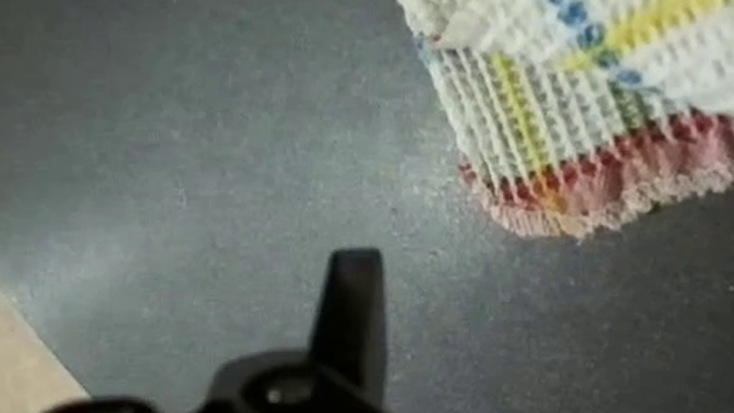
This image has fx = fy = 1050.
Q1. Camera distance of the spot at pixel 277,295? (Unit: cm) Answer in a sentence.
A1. The camera sees the spot at pixel 277,295 at a depth of 34.6 cm.

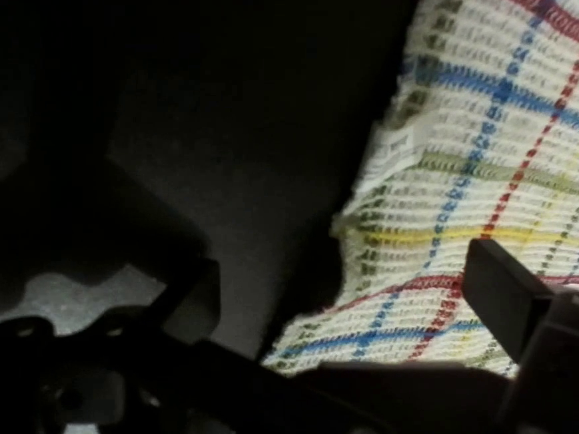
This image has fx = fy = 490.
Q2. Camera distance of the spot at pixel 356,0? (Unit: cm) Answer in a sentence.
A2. The camera sees the spot at pixel 356,0 at a depth of 13.0 cm.

